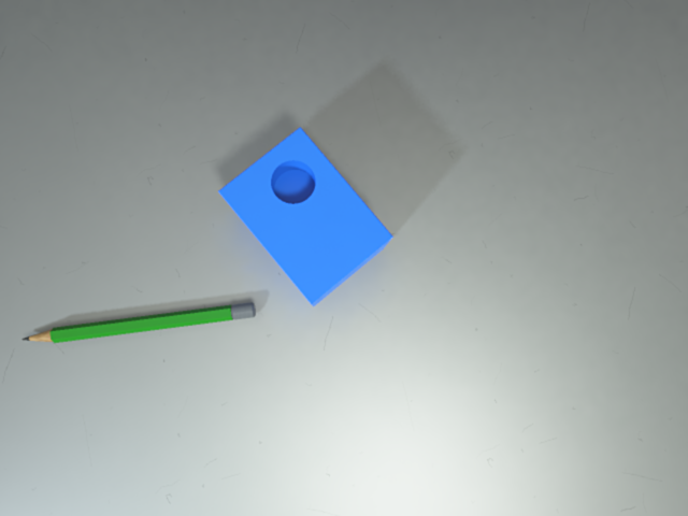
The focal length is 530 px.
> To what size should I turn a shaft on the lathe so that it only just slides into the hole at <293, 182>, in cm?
2.3
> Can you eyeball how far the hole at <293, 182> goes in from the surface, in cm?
1.7
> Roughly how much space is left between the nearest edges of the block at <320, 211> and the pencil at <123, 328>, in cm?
2.6
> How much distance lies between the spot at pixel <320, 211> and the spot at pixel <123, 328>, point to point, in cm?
13.7
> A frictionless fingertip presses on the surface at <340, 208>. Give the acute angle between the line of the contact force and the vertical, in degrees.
0
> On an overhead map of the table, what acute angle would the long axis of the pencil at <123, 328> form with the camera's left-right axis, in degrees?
7
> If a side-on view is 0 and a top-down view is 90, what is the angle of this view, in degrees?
83
